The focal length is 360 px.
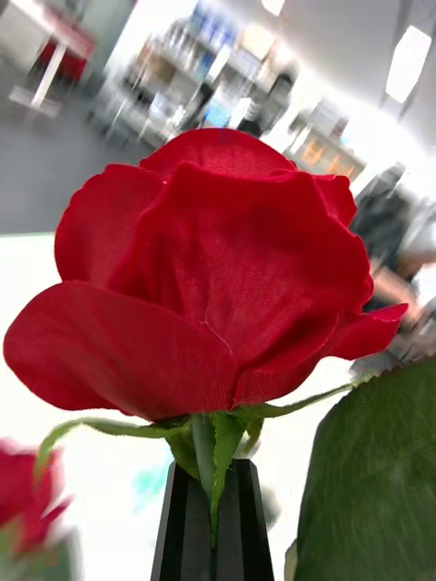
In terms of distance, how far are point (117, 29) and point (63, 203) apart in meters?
4.364

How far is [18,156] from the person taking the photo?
2.744 meters

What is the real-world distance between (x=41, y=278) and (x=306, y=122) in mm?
5334

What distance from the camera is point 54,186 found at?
272.1 centimetres

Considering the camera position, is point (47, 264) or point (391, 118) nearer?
point (47, 264)

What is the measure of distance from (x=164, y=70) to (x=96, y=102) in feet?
3.921

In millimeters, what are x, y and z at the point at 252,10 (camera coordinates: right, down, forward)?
(503, -3828, 4796)

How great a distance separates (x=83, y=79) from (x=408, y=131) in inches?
189.13

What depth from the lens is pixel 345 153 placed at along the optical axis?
4.929 metres

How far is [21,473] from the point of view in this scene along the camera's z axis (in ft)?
0.774

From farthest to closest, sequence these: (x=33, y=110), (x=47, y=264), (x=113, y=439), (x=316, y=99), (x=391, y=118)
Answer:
(x=316, y=99) → (x=391, y=118) → (x=33, y=110) → (x=47, y=264) → (x=113, y=439)

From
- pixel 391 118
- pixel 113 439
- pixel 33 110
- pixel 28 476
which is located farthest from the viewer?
pixel 391 118

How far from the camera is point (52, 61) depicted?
3673 millimetres

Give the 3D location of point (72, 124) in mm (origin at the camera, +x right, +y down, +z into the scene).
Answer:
(-1753, -2029, 4310)

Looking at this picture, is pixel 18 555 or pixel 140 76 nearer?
pixel 18 555

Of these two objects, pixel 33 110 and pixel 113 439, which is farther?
pixel 33 110

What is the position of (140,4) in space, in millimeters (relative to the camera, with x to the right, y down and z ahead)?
(-1134, -4309, 5278)

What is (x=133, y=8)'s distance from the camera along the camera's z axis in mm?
5316

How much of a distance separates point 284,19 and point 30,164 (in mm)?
3954

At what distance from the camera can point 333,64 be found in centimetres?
451.6

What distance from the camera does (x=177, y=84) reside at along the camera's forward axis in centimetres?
531.1

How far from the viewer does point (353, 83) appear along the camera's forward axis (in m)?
4.468

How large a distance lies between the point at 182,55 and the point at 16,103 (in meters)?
2.714
